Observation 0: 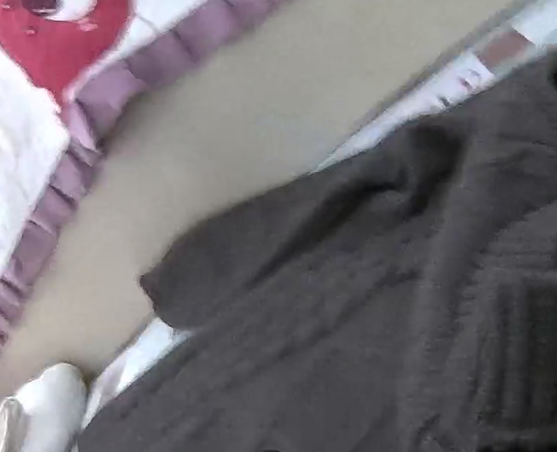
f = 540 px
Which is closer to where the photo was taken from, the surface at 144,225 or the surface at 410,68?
The nearer one is the surface at 410,68.
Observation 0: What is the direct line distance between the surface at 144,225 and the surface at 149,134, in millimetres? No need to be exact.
Roughly 119 mm in a straight line.
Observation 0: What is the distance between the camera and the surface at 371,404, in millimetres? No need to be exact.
Its depth is about 222 mm.
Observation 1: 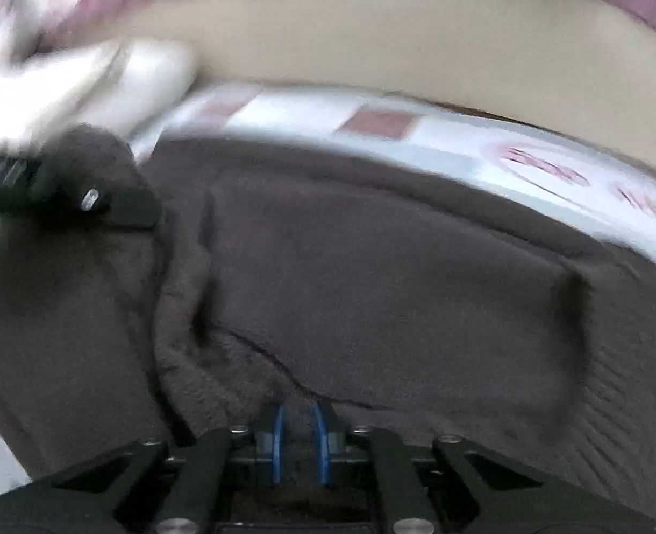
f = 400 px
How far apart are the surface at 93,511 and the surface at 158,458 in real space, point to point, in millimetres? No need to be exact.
My estimate is 26 mm.
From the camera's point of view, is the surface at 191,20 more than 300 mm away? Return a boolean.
true
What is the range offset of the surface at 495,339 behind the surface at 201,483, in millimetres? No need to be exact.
102 mm.
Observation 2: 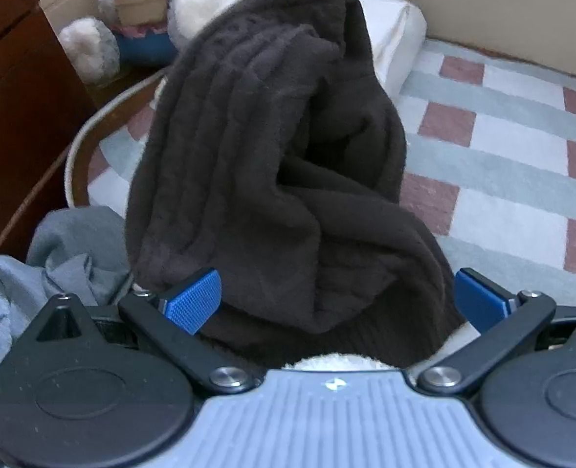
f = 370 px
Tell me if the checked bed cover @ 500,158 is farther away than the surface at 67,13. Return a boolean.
false
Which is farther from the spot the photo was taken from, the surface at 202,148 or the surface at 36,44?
I'd go with the surface at 36,44.
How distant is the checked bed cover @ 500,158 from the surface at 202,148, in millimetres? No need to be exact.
Around 360 mm.
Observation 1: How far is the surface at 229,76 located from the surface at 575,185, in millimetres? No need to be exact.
Around 434 mm, point to point.
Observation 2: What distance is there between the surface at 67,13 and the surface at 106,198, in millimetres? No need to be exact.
Looks like 444 mm.
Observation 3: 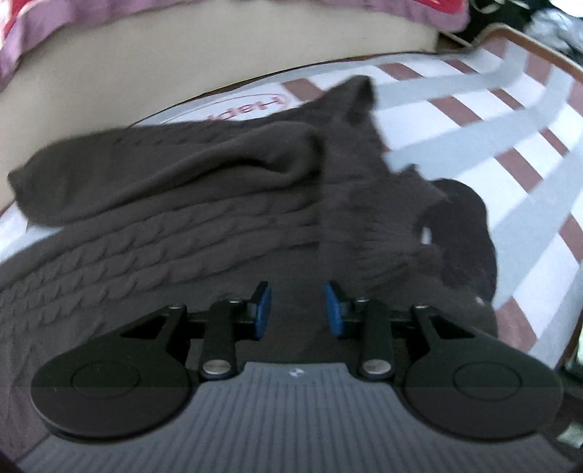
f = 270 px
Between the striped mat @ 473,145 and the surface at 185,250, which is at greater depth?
It's the striped mat @ 473,145.
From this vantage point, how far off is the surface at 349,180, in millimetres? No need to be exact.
About 218 mm.
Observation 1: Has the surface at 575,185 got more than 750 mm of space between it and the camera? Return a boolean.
false
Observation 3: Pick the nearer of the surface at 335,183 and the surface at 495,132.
The surface at 335,183 is closer.
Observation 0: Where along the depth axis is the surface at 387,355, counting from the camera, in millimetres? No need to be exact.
It's 229 mm away.
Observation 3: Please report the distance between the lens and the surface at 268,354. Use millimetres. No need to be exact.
The surface at 268,354 sits about 171 mm away.
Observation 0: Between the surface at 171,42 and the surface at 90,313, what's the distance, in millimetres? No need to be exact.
Best guess: 396 mm.
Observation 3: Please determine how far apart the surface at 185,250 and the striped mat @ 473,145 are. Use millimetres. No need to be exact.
Approximately 355 mm.
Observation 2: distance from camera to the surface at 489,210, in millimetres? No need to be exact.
It's 375 mm away.
